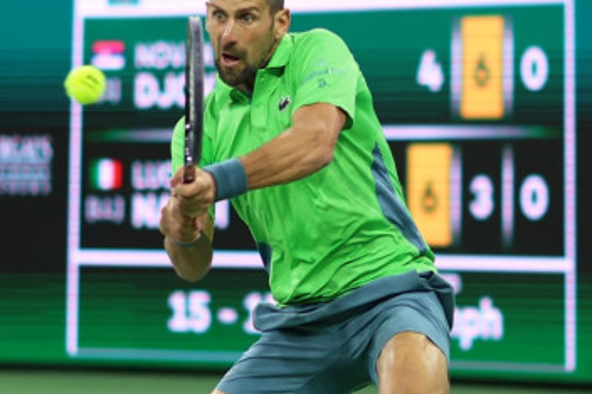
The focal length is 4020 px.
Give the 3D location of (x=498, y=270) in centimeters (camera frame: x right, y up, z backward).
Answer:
(118, -42, -2332)

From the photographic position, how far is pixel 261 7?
10.6m

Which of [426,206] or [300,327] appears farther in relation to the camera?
[426,206]

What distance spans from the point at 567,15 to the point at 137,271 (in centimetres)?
337

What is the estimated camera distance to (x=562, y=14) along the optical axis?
23.0m

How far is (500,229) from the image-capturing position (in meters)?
23.3

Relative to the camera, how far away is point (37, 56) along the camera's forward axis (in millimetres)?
25037

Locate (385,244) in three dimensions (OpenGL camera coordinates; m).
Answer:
(0.24, -0.13, -10.85)

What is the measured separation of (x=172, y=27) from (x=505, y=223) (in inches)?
99.7

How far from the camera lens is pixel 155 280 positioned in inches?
966

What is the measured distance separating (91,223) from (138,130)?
694mm

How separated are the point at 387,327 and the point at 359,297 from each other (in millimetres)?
202

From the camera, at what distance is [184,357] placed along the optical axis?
80.4 feet

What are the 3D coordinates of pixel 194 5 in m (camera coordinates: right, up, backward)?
(-0.61, 1.15, -24.16)

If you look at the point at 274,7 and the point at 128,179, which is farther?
the point at 128,179

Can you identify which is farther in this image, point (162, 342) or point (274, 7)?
point (162, 342)

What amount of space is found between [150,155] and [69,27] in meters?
1.02

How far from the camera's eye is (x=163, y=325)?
24.6 metres

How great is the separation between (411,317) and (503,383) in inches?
535

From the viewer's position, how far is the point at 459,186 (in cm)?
2348

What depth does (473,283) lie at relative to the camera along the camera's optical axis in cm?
2351
